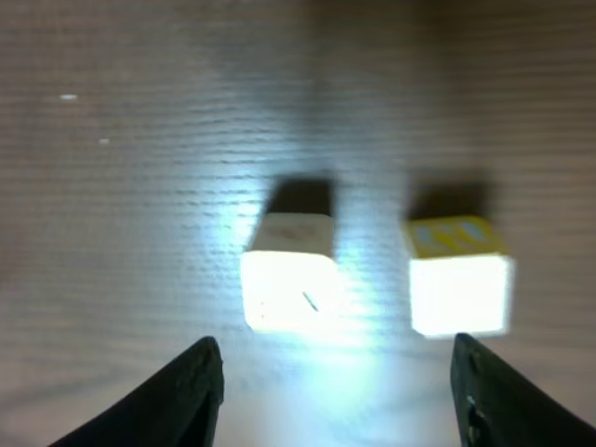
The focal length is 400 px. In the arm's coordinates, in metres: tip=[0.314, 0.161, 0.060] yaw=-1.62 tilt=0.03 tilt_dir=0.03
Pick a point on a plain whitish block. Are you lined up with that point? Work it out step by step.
Plain whitish block: pixel (289, 268)
Going straight down, the gripper lands at: (329, 279)
Gap right in the image ≈ -0.012 m
Gap up in the image ≈ 0.004 m
Image right, in the arm's axes = (cos(yaw), sin(yaw)) = (cos(-1.62), sin(-1.62)) = (-0.049, -0.999)
Image up, in the arm's axes = (-sin(yaw), cos(yaw)) = (0.999, -0.049)
Move = gap right × image right + gap up × image up = -0.012 × (-0.049, -0.999) + 0.004 × (0.999, -0.049) = (0.005, 0.012) m
Goal = tip + move = (0.314, 0.161) + (0.005, 0.012) = (0.319, 0.173) m
Length of the move = √(0.005² + 0.012²) = 0.013 m
Lined up (within 0.02 m)? 0.013 < 0.02, so yes
